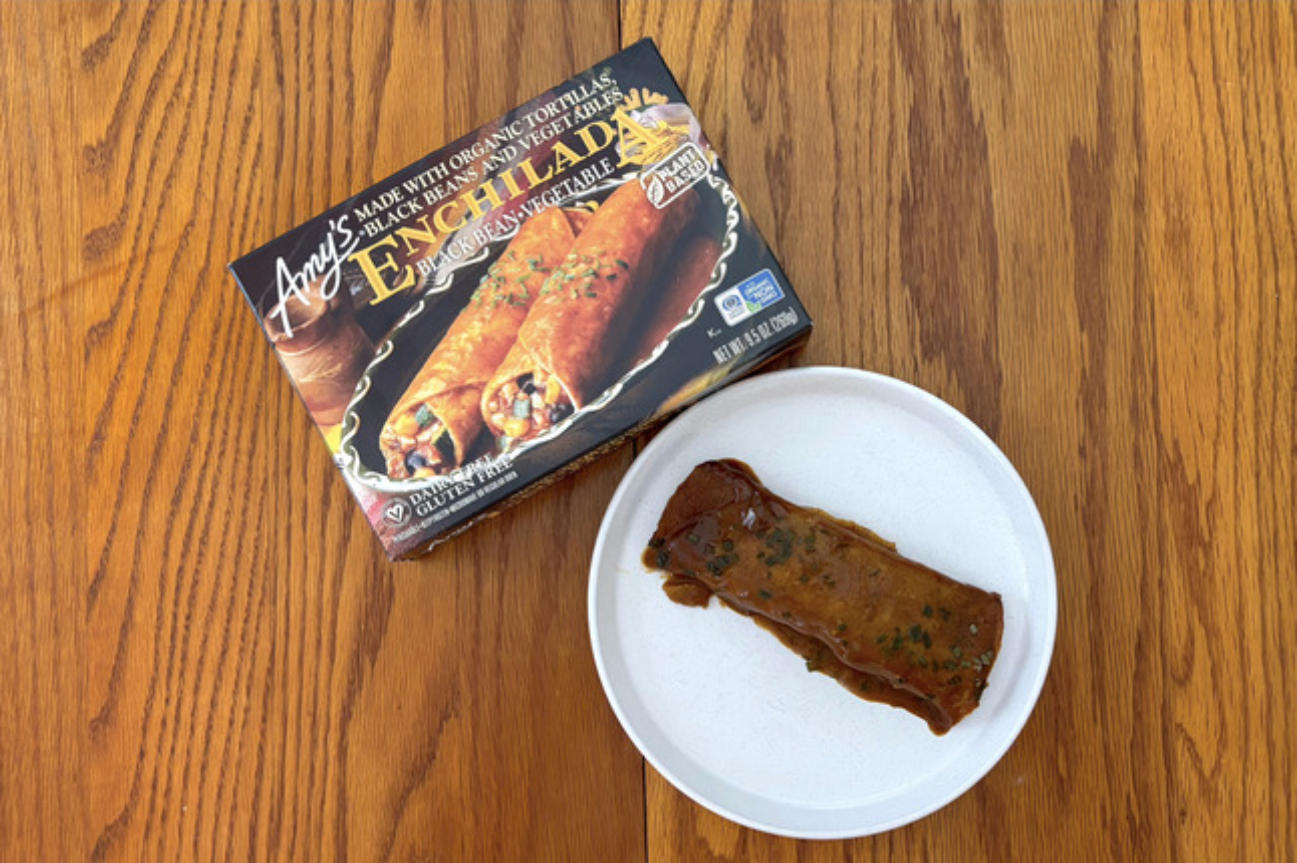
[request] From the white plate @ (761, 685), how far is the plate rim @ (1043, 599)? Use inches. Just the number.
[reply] 5.0
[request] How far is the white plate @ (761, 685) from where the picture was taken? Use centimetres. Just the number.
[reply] 53.1
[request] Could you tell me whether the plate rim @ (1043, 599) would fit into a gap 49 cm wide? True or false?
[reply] True
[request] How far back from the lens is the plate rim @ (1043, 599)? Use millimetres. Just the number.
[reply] 520
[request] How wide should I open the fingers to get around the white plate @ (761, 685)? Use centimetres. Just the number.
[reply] 20.3
